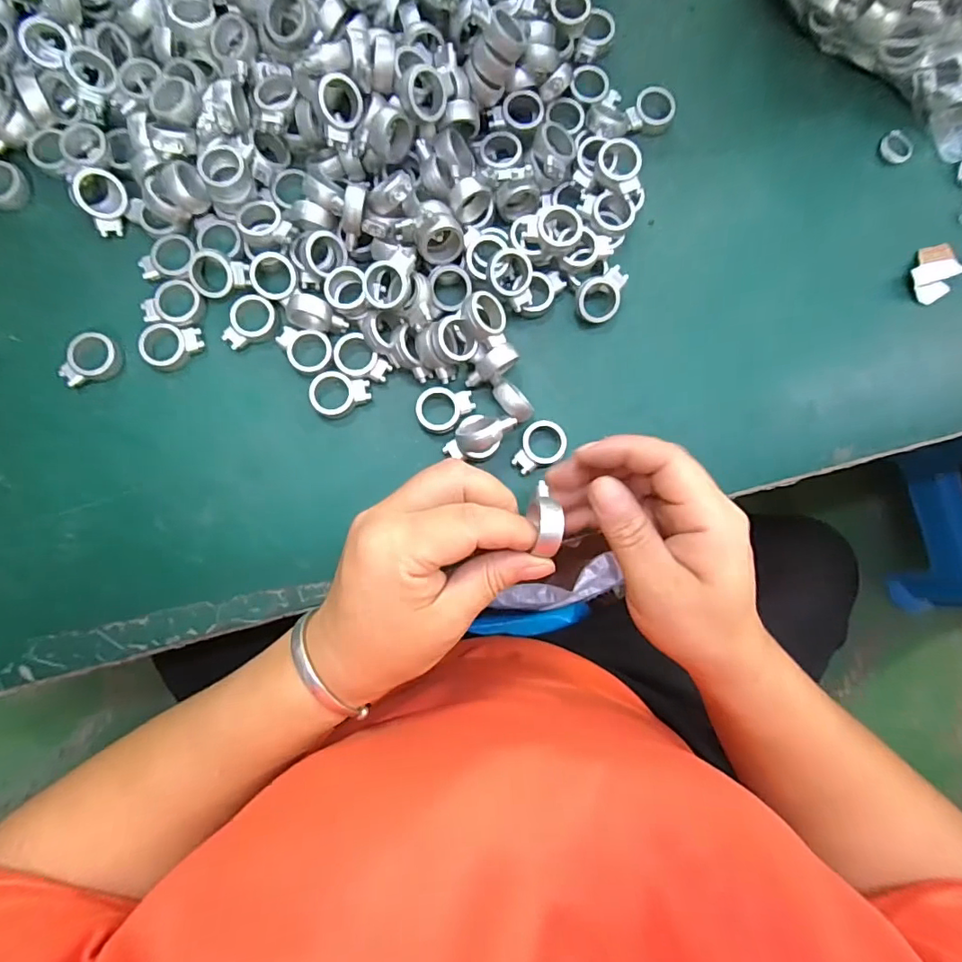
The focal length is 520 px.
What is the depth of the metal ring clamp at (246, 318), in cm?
30.3
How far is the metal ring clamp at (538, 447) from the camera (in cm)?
30.8
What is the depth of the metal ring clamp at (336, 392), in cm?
30.3
